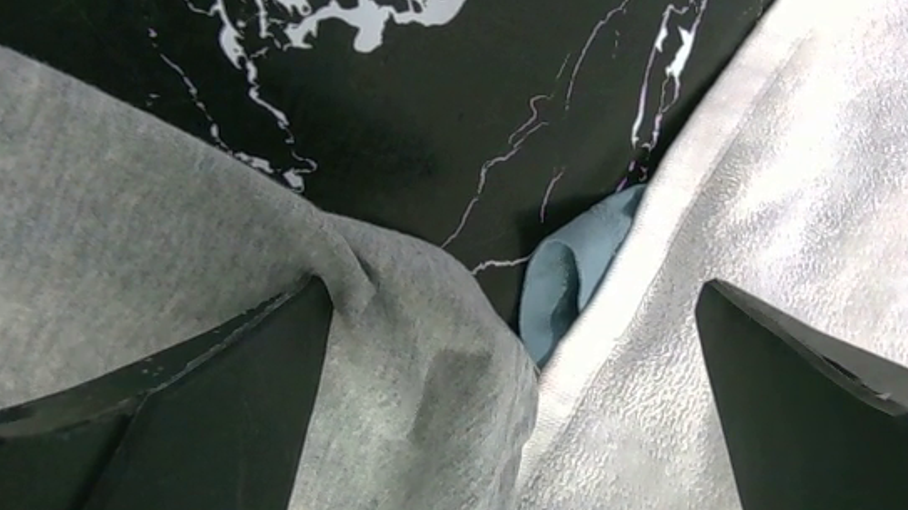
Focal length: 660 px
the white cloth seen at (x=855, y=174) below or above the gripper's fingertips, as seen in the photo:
above
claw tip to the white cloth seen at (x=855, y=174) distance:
13 cm
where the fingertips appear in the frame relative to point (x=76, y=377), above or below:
above
